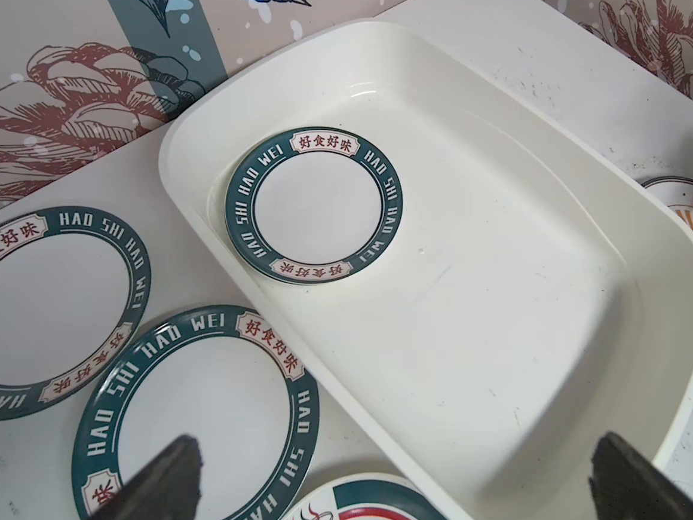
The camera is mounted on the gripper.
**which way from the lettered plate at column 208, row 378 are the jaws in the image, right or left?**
Right

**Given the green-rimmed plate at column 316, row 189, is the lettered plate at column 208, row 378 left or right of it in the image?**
Left

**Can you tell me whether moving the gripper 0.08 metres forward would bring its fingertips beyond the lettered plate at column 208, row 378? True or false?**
False

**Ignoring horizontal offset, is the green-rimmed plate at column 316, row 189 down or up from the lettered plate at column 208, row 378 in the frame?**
Up

